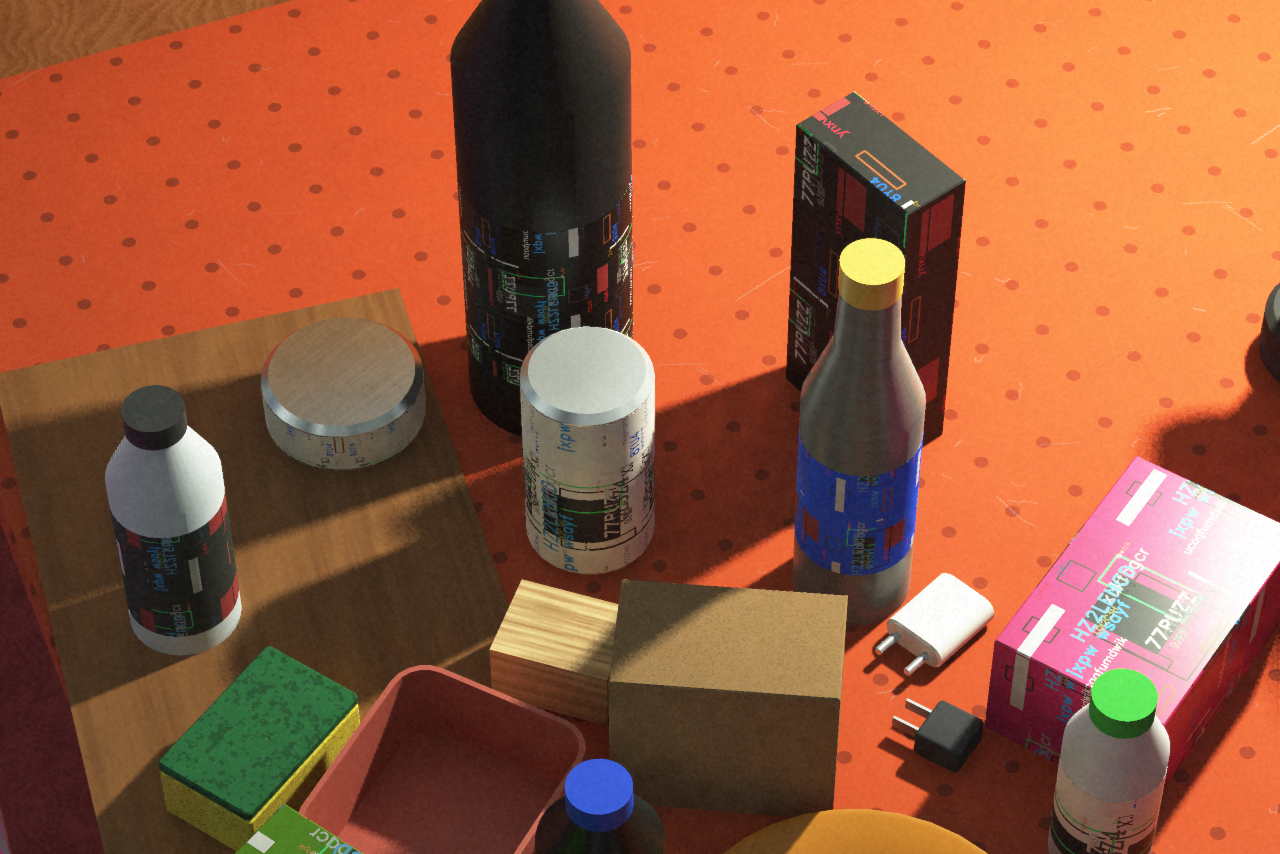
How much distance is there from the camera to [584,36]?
1645mm

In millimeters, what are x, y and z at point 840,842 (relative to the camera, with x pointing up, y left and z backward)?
(-197, -95, -1634)

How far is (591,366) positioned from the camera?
1.692m

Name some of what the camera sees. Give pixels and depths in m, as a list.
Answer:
- bottle (860, 445): 1.637 m
- sponge (257, 748): 1.638 m

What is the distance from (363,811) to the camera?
5.439 feet

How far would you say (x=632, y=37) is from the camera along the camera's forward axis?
203.4cm

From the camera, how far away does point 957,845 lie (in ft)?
5.338

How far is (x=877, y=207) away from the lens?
1.688m

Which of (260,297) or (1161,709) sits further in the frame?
(260,297)

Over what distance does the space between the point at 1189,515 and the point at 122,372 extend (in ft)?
1.884

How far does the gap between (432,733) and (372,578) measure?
106mm

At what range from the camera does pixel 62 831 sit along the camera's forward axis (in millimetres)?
2538

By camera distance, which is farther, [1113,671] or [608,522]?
[608,522]

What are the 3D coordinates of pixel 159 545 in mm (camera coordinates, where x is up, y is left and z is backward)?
(-57, 231, -1661)

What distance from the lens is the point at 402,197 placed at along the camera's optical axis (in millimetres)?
1945

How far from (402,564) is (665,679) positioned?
219 millimetres

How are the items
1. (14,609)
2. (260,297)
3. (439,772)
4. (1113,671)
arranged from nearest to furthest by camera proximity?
(1113,671) < (439,772) < (260,297) < (14,609)

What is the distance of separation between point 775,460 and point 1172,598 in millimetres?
248
